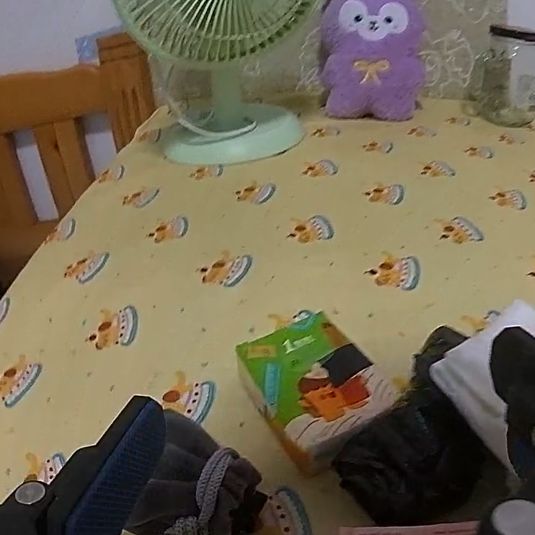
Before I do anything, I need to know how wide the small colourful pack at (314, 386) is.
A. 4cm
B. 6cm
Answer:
B
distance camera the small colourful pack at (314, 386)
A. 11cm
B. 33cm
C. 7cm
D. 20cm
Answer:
D
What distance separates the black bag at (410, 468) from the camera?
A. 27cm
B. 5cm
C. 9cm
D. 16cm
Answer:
D
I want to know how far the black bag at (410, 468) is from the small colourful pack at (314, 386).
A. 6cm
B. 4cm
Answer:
A
